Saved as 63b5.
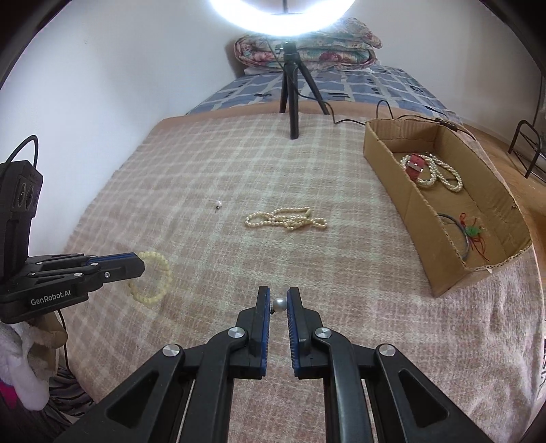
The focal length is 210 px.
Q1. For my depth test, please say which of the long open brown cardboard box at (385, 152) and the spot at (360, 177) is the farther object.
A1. That's the spot at (360, 177).

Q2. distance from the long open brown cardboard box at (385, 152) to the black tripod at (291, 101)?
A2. Just about 22.4 cm.

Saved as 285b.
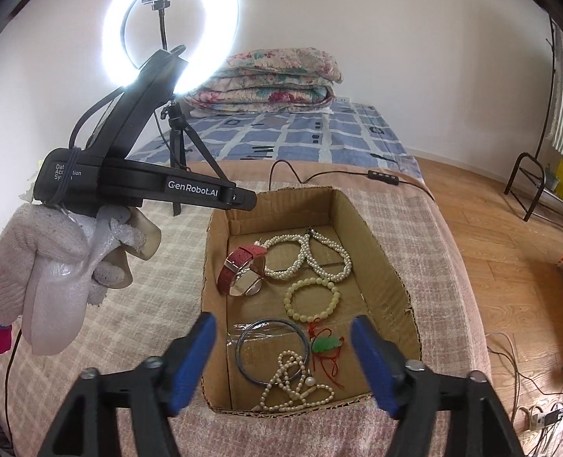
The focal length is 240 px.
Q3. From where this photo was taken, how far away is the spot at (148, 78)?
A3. Somewhere near 10.5 cm.

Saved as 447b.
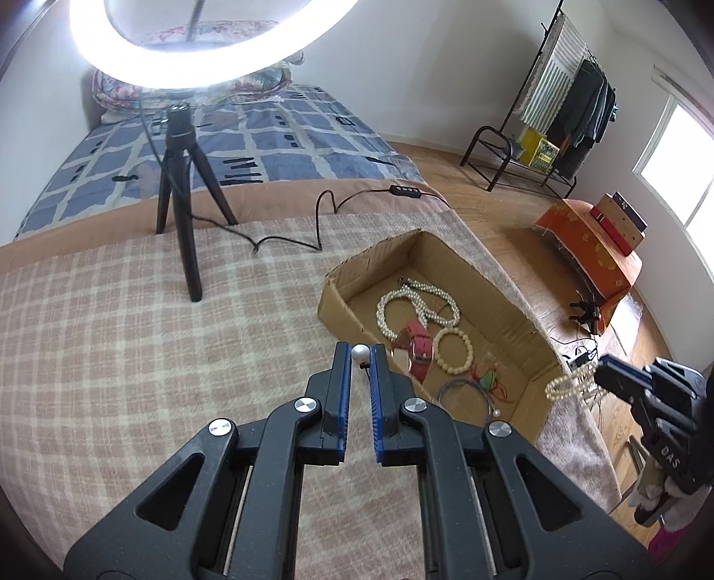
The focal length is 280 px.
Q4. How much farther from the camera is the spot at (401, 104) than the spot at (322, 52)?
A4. It's 42.0 cm farther away.

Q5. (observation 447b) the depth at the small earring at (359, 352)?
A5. Looks like 12.0 cm.

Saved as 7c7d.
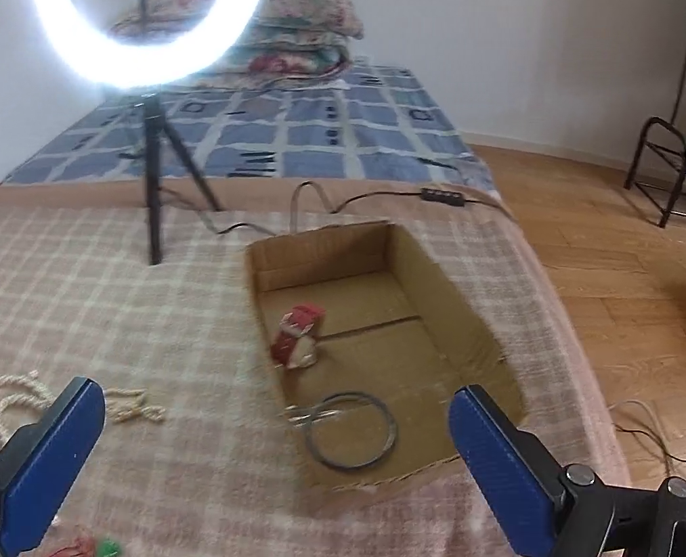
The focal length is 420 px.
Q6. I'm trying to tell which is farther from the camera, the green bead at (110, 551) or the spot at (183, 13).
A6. the spot at (183, 13)

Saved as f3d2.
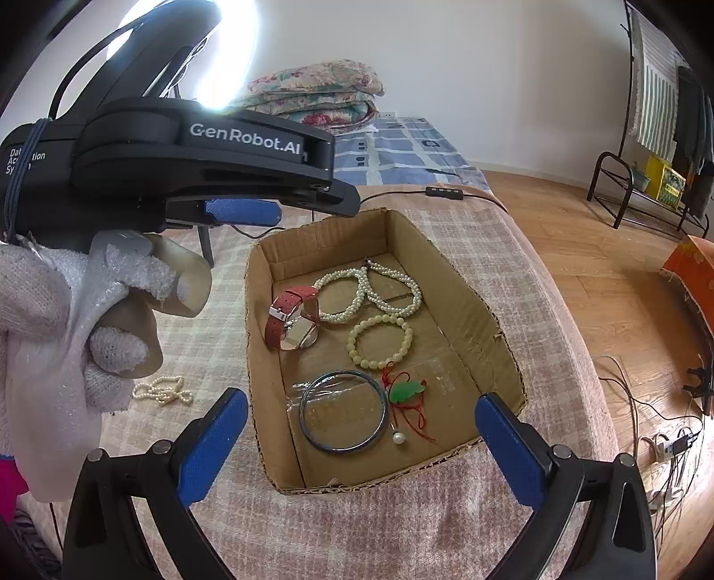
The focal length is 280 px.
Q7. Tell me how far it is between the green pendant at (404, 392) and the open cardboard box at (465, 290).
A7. Just about 9.6 cm.

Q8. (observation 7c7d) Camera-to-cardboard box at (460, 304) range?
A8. 36.4 cm, roughly.

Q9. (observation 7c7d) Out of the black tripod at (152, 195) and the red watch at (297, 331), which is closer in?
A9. The red watch, it seems.

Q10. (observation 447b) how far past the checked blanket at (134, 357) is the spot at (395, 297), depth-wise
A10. 12.9 cm.

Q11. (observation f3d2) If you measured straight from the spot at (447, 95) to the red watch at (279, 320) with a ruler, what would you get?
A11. Straight line: 155.2 cm.

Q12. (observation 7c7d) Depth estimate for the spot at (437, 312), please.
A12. About 39.3 cm.

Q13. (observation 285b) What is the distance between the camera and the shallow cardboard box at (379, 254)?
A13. It's about 23.1 cm away.

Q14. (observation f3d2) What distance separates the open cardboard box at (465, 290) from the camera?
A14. About 21.4 cm.

